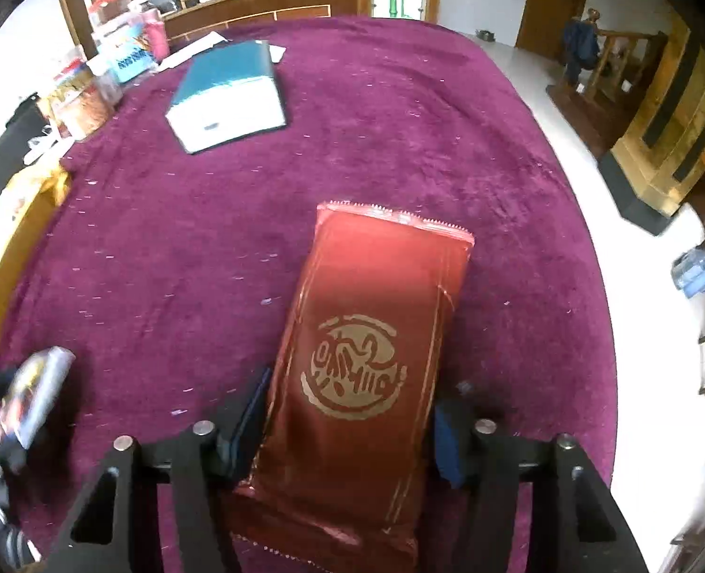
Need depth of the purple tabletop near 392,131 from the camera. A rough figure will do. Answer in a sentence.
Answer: The purple tabletop near 392,131 sits 21 centimetres from the camera.
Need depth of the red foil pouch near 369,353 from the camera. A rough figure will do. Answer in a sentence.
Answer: The red foil pouch near 369,353 sits 10 centimetres from the camera.
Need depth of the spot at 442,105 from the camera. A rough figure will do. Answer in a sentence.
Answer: The spot at 442,105 sits 24 centimetres from the camera.
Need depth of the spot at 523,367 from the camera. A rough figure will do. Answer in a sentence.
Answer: The spot at 523,367 sits 13 centimetres from the camera.
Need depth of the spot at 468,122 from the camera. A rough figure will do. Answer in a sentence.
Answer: The spot at 468,122 sits 22 centimetres from the camera.
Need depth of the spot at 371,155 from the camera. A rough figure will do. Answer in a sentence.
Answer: The spot at 371,155 sits 20 centimetres from the camera.
